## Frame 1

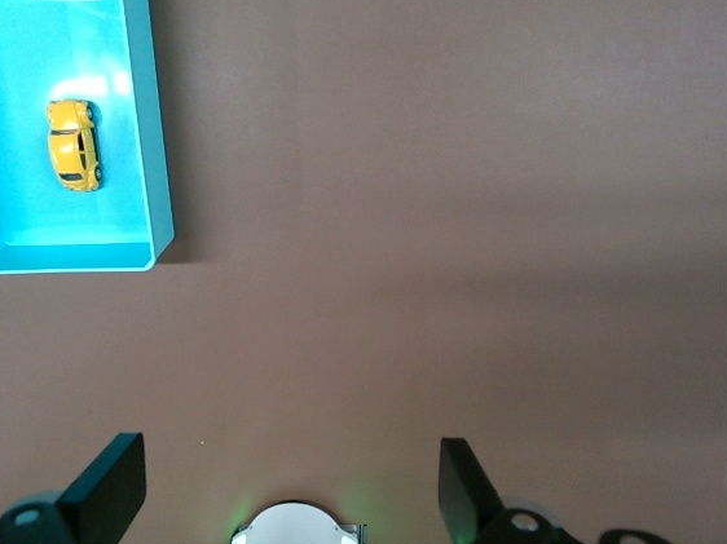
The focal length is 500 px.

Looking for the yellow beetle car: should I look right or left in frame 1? left
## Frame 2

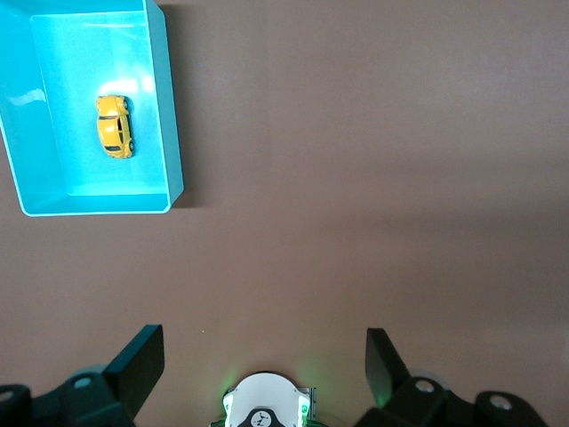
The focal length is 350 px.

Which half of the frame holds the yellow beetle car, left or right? left
